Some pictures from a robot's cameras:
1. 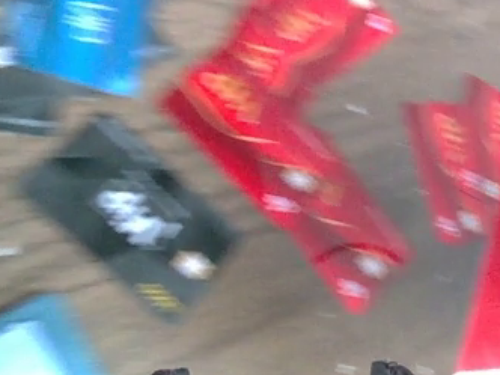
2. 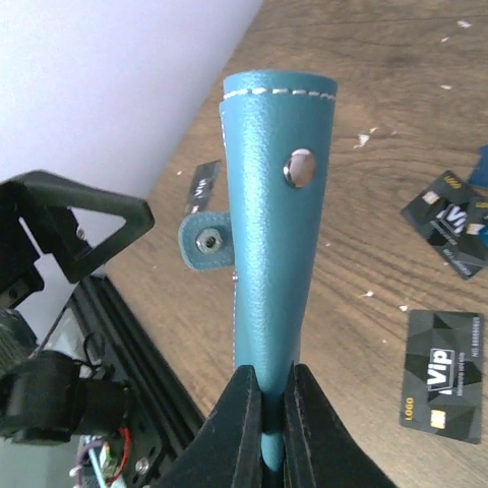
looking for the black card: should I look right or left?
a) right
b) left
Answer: a
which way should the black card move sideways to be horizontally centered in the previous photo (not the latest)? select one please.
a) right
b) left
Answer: a
